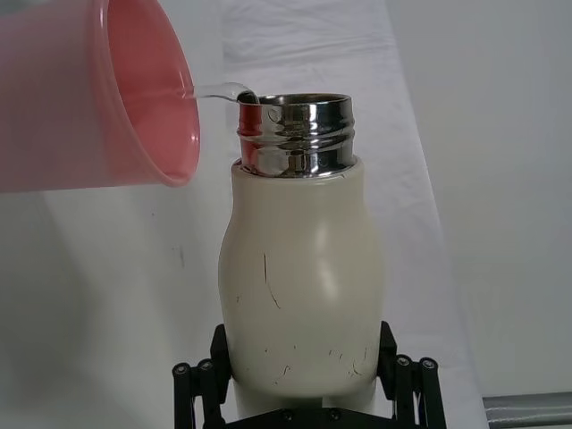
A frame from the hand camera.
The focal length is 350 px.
1. Is it the spot at (301, 235) or the spot at (288, 66) that's farther from the camera?
A) the spot at (288, 66)
B) the spot at (301, 235)
A
2. Tell me if the spot at (214, 21) is beyond 380mm from the camera.
A) No
B) Yes
B
3. how far away is the spot at (301, 235) from the spot at (208, 60)
A) 203mm
B) 304mm
C) 681mm
D) 455mm
D
4. Estimate how far from the lens the spot at (541, 203) is.
A) 627mm
B) 1186mm
C) 331mm
D) 2245mm
A
